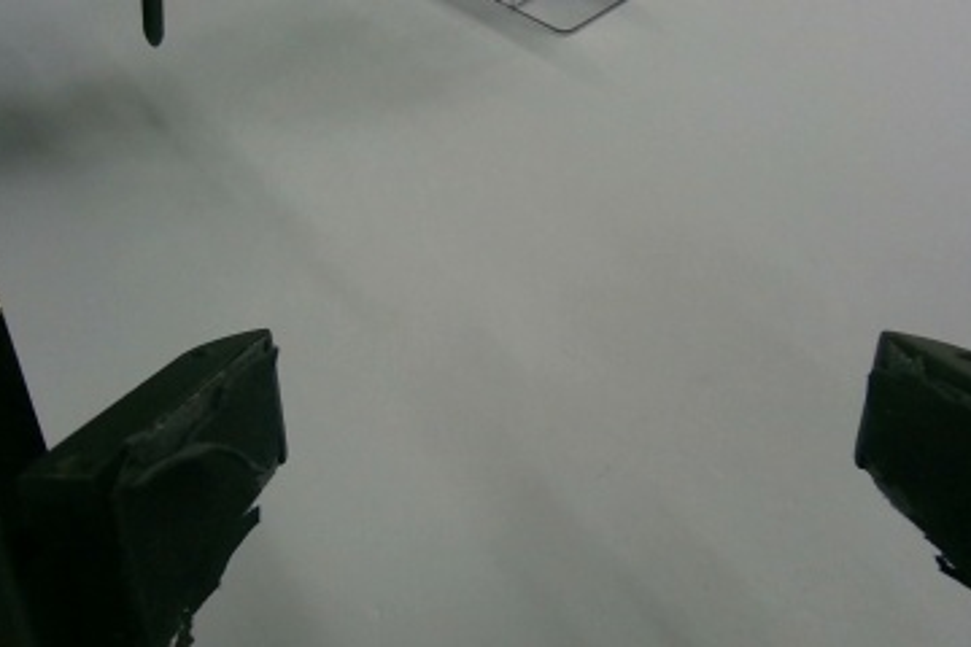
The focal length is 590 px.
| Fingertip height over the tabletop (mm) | 86 |
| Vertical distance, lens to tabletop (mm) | 184 |
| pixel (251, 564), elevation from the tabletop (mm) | 0 |
